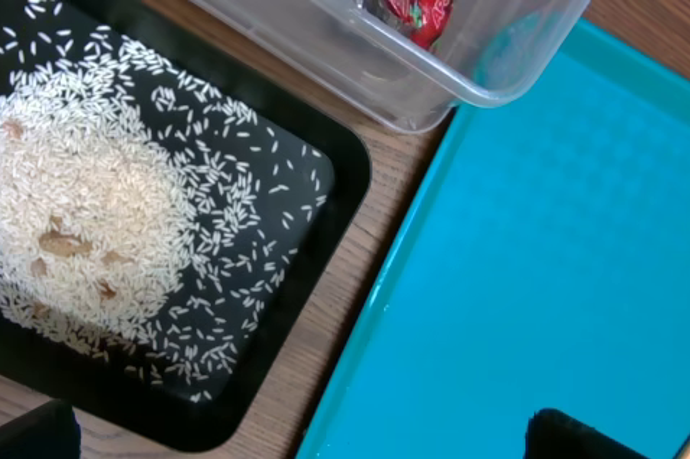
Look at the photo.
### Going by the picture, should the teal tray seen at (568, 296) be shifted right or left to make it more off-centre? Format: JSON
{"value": "right"}

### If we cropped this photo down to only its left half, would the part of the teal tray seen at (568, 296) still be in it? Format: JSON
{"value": "no"}

